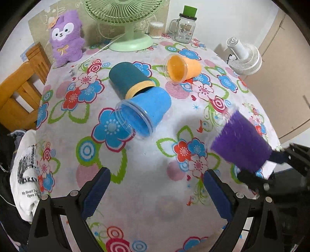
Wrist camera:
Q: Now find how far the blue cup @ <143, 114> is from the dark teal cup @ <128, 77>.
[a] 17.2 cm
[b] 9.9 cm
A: [b] 9.9 cm
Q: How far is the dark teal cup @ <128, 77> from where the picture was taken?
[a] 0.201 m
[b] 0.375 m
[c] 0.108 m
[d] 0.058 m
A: [a] 0.201 m
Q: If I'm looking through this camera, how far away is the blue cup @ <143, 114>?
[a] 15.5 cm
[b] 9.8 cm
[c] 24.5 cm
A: [a] 15.5 cm
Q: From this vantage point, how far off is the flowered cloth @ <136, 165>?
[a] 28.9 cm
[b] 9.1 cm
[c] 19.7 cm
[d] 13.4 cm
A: [c] 19.7 cm
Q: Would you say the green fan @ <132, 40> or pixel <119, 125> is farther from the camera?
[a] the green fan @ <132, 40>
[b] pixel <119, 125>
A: [a] the green fan @ <132, 40>
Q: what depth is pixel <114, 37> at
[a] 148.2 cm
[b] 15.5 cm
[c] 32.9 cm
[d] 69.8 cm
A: [c] 32.9 cm
